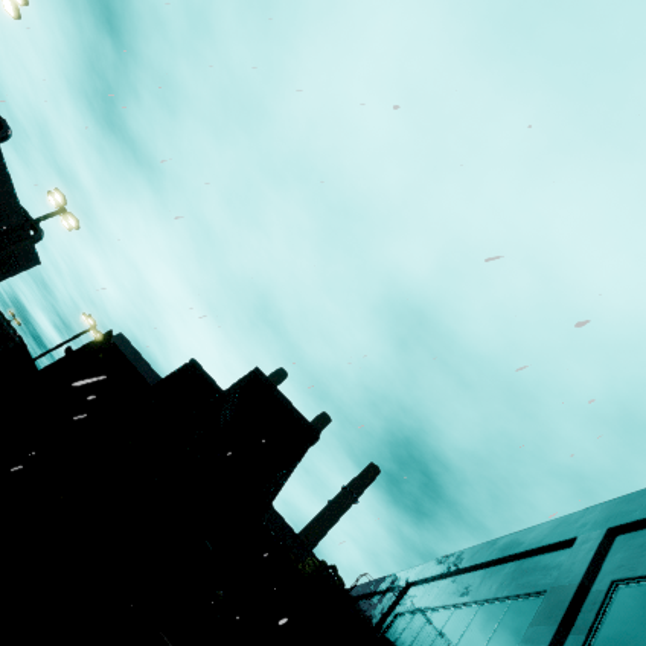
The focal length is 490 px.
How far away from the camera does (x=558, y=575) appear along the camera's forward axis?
1034cm

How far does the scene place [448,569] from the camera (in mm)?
16391

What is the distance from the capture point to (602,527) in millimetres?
10422

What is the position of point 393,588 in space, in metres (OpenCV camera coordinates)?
(2.95, 11.16, 20.41)

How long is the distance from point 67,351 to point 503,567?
12.5 m

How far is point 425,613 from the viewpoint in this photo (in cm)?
1592

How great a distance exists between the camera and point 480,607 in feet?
42.7

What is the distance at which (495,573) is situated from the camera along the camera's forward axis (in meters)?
13.6

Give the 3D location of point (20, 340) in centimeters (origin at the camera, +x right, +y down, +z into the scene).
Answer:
(-769, 46, 1234)

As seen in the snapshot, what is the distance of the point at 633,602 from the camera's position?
27.5 ft

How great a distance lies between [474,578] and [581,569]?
551 centimetres

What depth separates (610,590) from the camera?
9011mm

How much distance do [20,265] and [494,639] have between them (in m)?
63.2

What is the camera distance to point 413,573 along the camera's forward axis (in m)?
19.4

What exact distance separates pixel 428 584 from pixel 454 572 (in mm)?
2157

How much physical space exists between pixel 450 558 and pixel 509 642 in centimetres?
681

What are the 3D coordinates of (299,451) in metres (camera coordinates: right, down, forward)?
(-0.61, 3.27, 12.33)

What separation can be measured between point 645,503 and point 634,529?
22.1 inches
